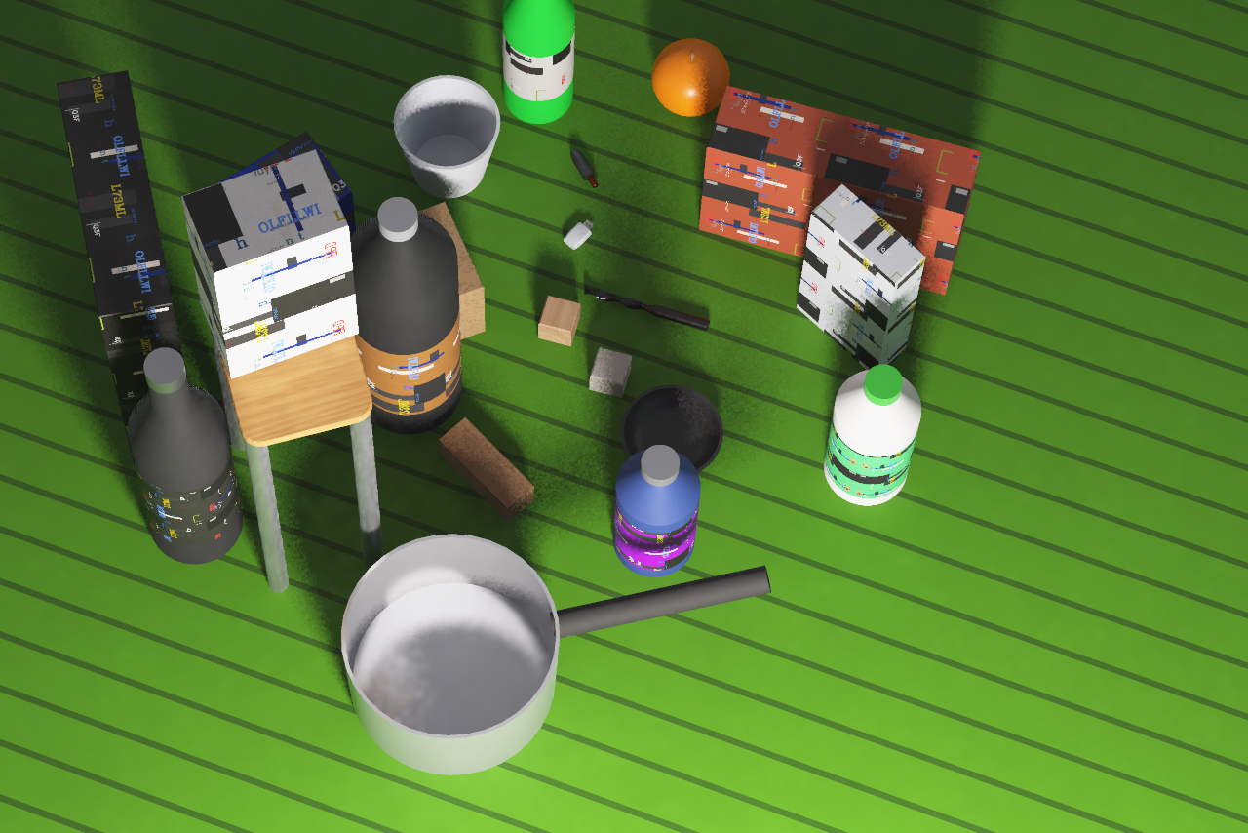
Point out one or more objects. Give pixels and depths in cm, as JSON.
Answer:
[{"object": "box", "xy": [272, 263], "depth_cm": 261.9}]

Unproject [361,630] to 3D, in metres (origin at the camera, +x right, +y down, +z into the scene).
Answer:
(-0.210, 0.171, 2.997)

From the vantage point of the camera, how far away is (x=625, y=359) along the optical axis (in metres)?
3.091

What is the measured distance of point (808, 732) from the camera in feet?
9.820

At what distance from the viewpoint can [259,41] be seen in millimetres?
3236

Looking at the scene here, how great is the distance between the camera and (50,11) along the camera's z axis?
3.243 m

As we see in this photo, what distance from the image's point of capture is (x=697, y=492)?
9.686 ft

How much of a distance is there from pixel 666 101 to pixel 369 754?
2.036ft

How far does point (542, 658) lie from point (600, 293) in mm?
328

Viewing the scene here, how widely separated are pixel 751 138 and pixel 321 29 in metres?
0.430

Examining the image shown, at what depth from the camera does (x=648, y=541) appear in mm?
2976

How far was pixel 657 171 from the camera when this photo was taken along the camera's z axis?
3.195m

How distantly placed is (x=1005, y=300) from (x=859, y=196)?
0.625ft

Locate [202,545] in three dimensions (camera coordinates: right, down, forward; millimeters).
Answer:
(-338, 103, 3005)

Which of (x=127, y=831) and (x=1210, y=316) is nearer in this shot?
(x=127, y=831)

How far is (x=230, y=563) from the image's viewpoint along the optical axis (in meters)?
3.040
